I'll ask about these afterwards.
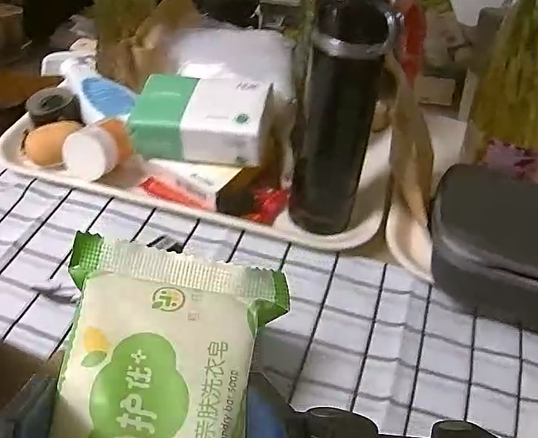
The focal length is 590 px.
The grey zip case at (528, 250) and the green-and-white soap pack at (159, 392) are 0.43 m apart.
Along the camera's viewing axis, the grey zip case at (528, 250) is 0.47 m out.
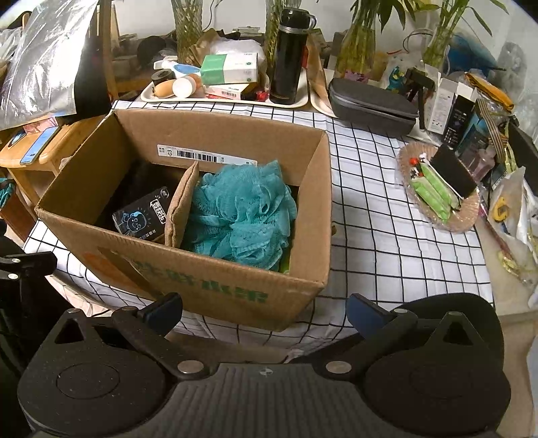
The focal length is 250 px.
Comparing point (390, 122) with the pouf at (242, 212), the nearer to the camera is the pouf at (242, 212).
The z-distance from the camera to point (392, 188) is 0.43 m.
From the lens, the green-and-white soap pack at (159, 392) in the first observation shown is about 0.12 m away.
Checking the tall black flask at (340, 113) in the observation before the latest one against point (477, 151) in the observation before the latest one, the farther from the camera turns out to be point (477, 151) in the observation before the latest one.
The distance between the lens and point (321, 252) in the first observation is 0.56 m.
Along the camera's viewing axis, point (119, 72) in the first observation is 0.70 m out.
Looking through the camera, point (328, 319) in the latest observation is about 0.31 m away.
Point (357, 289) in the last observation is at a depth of 0.33 m.
